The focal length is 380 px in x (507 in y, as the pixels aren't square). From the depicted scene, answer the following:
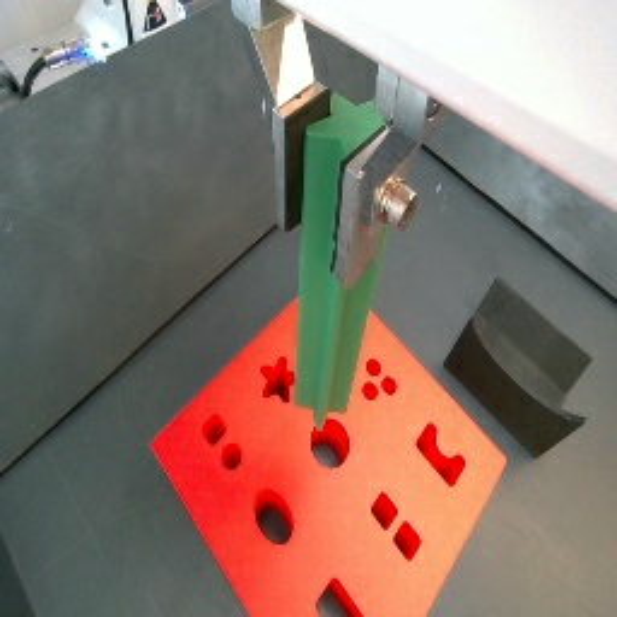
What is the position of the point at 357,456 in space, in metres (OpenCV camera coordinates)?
(0.051, 0.098, 0.338)

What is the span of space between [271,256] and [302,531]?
0.266m

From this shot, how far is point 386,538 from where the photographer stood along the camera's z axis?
1.017 feet

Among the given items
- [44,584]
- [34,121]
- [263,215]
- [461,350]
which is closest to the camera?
[44,584]

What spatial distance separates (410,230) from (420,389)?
21.7 centimetres

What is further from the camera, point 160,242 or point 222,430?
point 160,242

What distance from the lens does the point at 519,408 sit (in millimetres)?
384

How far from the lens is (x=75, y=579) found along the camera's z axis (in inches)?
12.80

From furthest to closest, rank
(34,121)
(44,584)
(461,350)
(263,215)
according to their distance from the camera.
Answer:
(263,215) → (461,350) → (34,121) → (44,584)

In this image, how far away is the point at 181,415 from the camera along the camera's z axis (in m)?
0.343

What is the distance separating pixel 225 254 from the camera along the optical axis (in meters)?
0.468

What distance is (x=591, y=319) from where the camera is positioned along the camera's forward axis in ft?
1.587

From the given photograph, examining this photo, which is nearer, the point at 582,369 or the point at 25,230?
the point at 25,230

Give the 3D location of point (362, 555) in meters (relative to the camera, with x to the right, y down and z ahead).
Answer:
(0.050, 0.148, 0.304)

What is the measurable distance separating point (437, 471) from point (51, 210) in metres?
0.416

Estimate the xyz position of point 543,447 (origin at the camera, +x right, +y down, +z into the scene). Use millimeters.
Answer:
(248, 105, 383)

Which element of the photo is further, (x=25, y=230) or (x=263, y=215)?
(x=263, y=215)

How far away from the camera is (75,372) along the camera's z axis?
382 mm

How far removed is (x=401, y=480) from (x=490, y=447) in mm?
92

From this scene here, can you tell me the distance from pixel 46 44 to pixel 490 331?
2.599ft

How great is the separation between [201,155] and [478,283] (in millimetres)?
372

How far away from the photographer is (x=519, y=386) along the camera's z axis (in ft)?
1.221

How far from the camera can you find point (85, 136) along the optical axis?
371 mm
